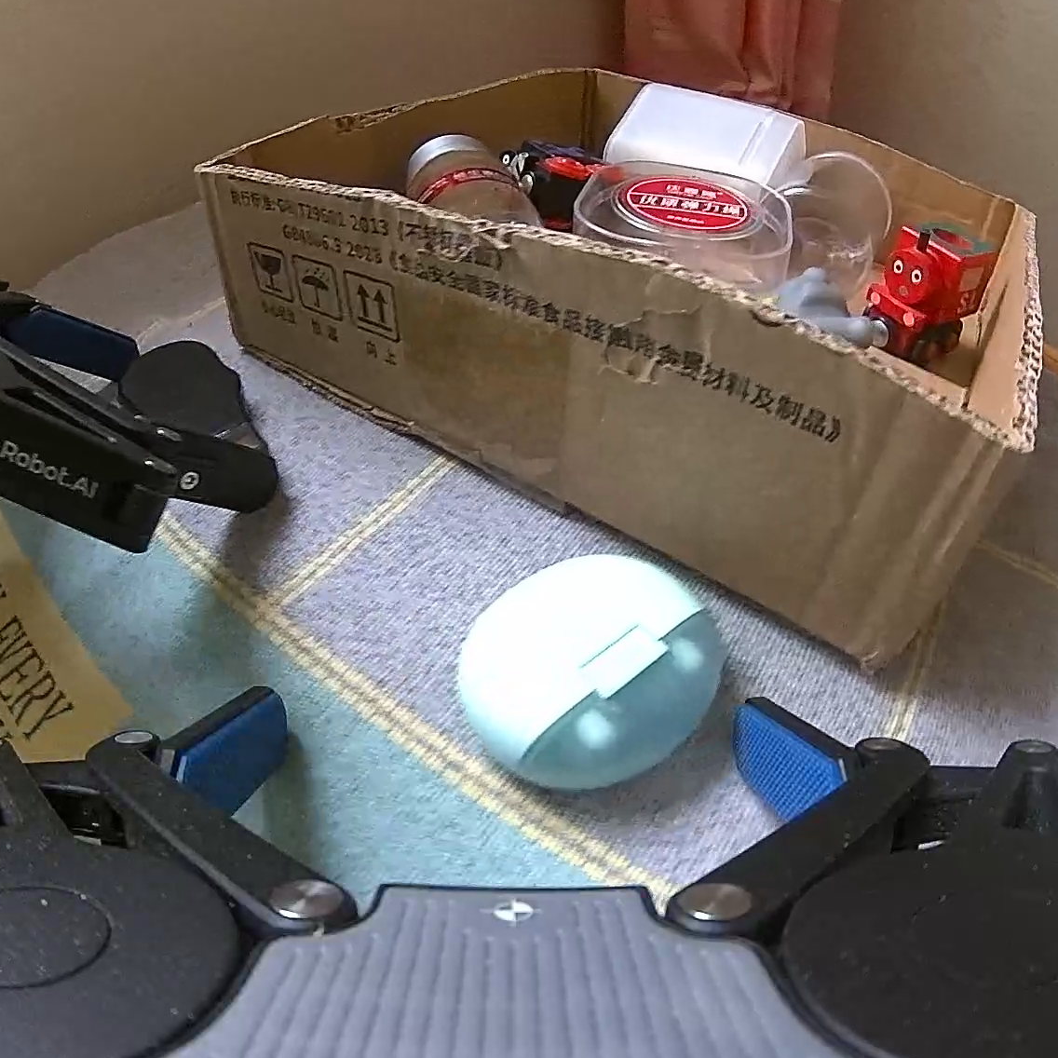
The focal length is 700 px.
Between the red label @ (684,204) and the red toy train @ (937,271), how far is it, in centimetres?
9.4 centimetres
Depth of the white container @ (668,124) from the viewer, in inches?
11.2 inches
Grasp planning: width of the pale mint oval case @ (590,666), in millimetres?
51 millimetres
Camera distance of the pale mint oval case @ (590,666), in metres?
0.126 metres
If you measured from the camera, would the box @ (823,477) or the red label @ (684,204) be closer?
the box
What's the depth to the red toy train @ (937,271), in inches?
7.8 inches
